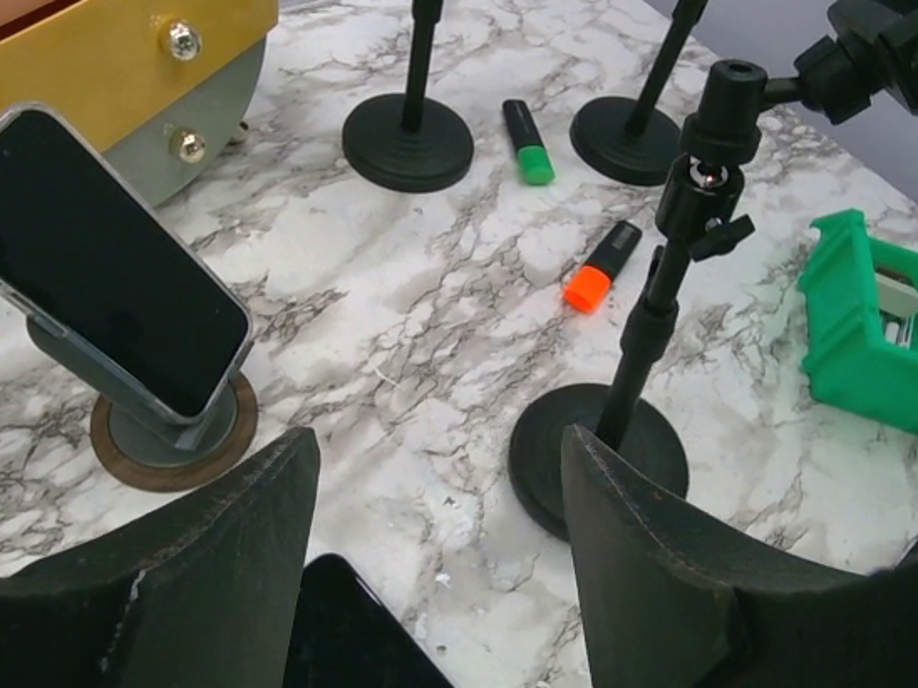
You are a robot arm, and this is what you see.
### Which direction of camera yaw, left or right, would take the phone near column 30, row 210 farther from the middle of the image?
right

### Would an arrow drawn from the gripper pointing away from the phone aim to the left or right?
right

